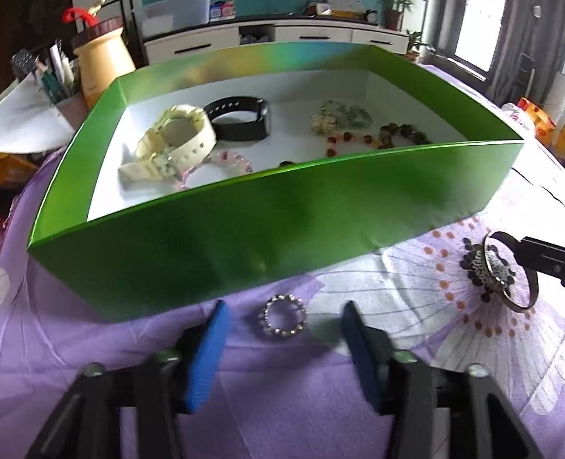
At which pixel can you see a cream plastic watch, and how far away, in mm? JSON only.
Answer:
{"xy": [174, 136], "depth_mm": 194}

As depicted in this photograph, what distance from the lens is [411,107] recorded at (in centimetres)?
21.9

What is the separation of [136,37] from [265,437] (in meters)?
1.95

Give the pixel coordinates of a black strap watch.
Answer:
(242, 119)

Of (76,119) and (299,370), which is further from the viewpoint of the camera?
(76,119)

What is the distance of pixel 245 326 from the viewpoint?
0.12m

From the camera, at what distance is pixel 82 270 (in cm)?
7.9

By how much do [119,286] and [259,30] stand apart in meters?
1.94

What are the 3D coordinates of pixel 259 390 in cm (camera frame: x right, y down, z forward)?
(-1.0, 7.2, 10.1)

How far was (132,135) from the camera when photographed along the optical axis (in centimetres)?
22.0

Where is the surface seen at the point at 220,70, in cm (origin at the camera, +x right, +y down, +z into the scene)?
(-6.0, -15.5, 21.5)

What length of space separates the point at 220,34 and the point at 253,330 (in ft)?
5.83

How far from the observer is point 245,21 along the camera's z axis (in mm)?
1272

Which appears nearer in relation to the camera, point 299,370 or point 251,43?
point 299,370

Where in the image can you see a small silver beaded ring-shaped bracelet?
[285,319]

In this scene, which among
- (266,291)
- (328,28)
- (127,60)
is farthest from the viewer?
(328,28)

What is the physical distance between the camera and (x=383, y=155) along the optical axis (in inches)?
3.37

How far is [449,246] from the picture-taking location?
0.15 metres

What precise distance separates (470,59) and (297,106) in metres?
3.05

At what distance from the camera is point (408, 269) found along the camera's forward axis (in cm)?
14.0
